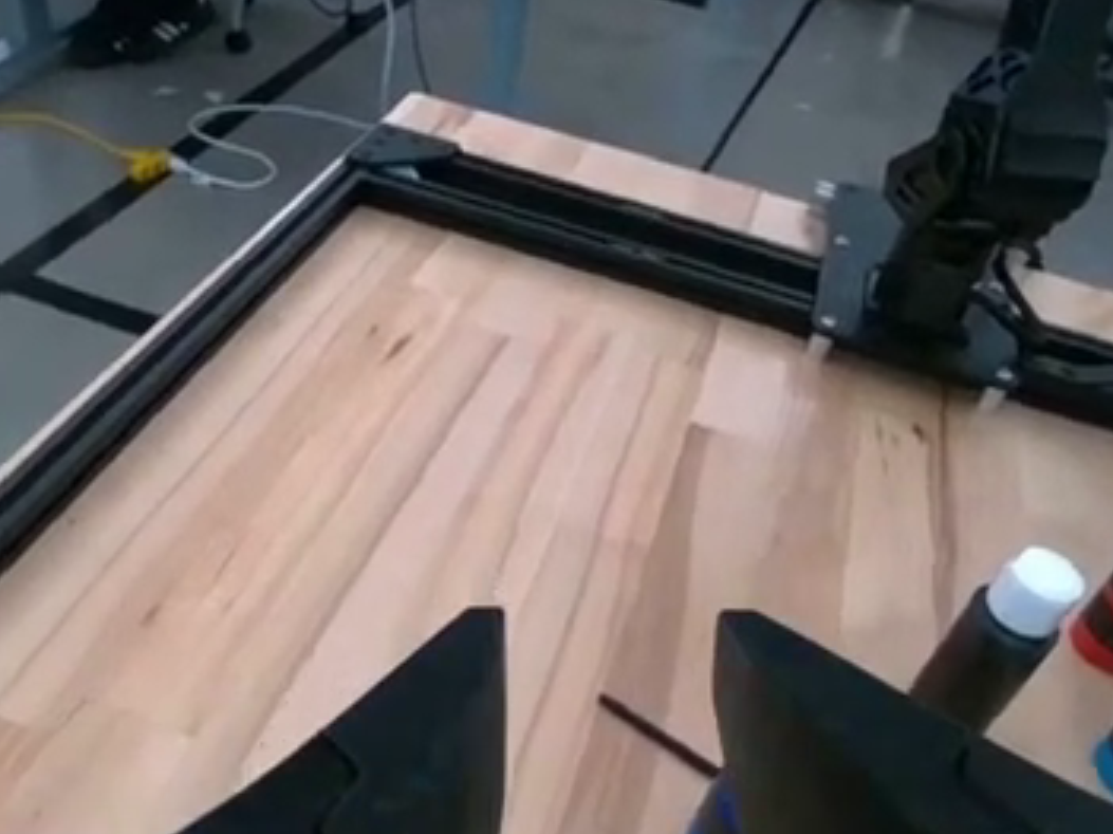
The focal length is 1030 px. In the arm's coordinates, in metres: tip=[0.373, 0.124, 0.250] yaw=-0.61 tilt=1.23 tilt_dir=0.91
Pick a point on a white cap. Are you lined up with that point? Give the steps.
White cap: pixel (1038, 585)
Going straight down, the gripper lands: below the picture
Gap right in the picture ≈ 0.198 m
Gap up in the picture ≈ 0.188 m
Picture right, in the arm's axes = (cos(yaw), sin(yaw)) = (cos(-0.61), sin(-0.61)) = (0.820, -0.573)
Picture up, in the arm's axes = (-sin(yaw), cos(yaw)) = (0.573, 0.820)
Move = gap right × picture right + gap up × picture up = 0.198 × (0.820, -0.573) + 0.188 × (0.573, 0.820) = (0.270, 0.041) m
Target = tip + move = (0.373, 0.124) + (0.270, 0.041) = (0.643, 0.165) m
Length of the move = √(0.270² + 0.041²) = 0.273 m
Lined up (within 0.02 m)? 0.273 ≥ 0.02, so no
